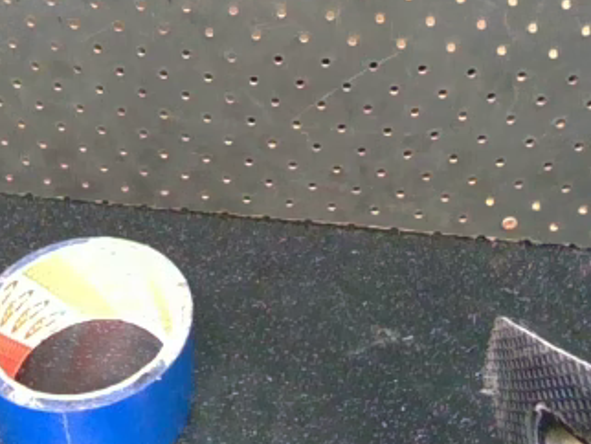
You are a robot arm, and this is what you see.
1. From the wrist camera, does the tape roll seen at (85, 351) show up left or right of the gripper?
Left, no doubt.
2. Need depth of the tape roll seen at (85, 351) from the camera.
I'd say 28.5 cm.
